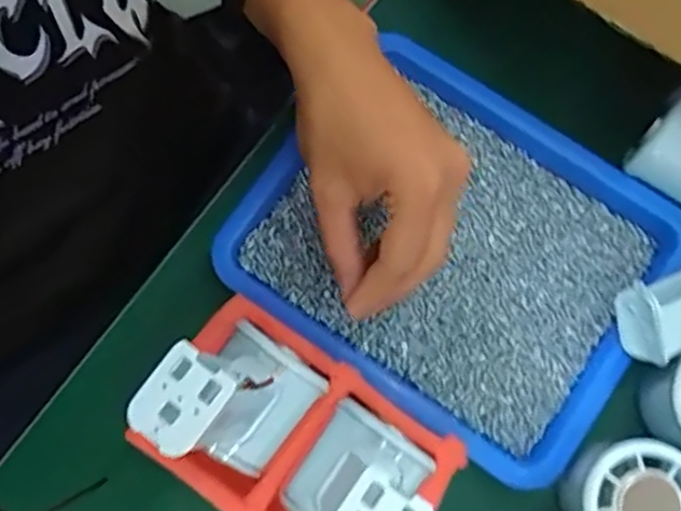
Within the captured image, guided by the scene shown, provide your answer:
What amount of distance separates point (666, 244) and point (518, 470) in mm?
150

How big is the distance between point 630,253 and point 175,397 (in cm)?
27.5

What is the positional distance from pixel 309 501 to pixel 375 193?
14.1 centimetres

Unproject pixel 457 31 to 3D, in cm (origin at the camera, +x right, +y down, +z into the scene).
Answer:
(7.4, -14.1, 44.6)

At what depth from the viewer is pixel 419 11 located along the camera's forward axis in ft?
1.475

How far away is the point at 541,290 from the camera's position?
0.397 meters

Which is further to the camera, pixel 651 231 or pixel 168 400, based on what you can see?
pixel 651 231

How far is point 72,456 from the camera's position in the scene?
0.378 metres

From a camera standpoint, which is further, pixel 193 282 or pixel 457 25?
pixel 457 25

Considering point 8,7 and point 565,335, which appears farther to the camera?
point 565,335

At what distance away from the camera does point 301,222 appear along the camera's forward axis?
400 millimetres

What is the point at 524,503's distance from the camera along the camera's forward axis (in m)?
0.380

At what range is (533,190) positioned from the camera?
0.406 m

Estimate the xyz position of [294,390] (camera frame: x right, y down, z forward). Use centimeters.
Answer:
(-2.1, 6.3, 33.1)

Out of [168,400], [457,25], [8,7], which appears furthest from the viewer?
[457,25]

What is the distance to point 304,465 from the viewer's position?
328 millimetres

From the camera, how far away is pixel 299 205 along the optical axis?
403mm

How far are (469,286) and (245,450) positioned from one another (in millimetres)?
154

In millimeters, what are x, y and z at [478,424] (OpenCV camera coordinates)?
(74, 90, 378)

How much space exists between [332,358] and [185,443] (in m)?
0.138

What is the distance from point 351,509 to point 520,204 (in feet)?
0.768

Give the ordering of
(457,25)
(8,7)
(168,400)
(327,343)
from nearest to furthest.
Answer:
(168,400) < (8,7) < (327,343) < (457,25)

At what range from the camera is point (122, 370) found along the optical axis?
388 millimetres
